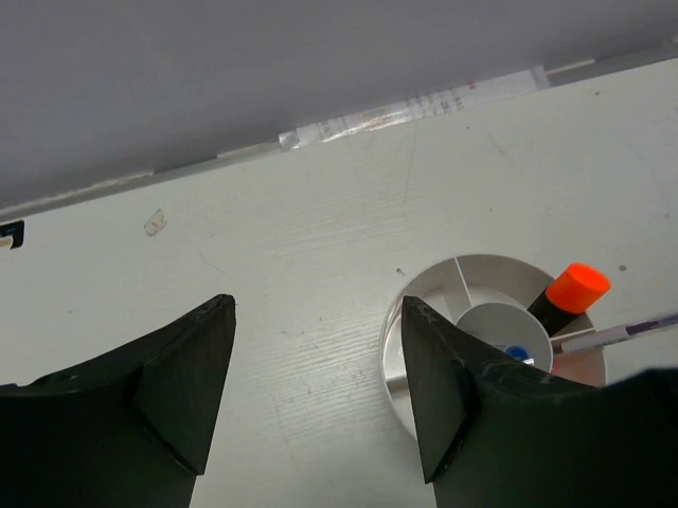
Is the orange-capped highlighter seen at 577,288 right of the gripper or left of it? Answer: Right
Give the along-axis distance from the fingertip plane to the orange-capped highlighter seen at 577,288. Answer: 6.7 centimeters
